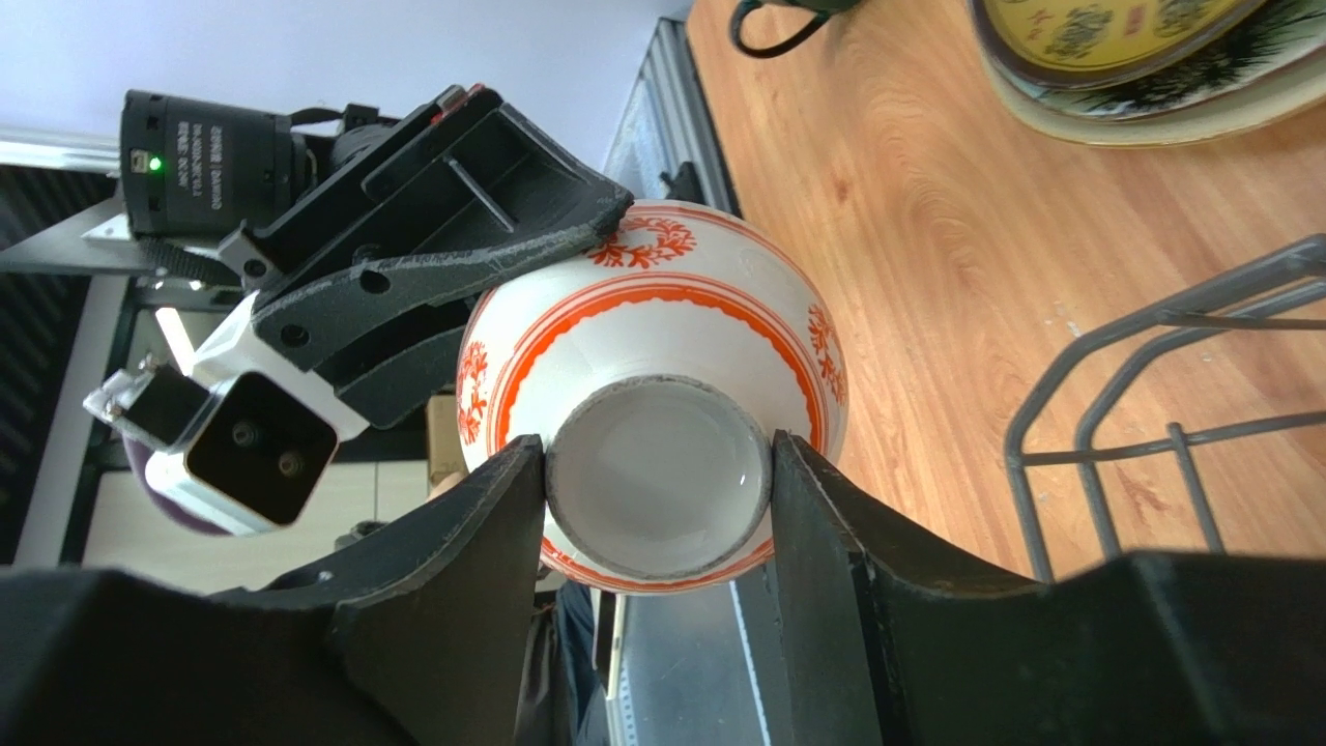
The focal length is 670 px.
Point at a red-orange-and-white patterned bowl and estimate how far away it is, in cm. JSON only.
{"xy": [651, 353], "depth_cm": 14.5}
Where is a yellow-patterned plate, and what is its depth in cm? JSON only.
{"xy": [1065, 42], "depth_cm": 27.2}
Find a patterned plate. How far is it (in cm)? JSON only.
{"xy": [1277, 37], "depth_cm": 20.7}
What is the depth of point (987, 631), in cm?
4.8
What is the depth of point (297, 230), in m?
0.21
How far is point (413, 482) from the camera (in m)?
4.32
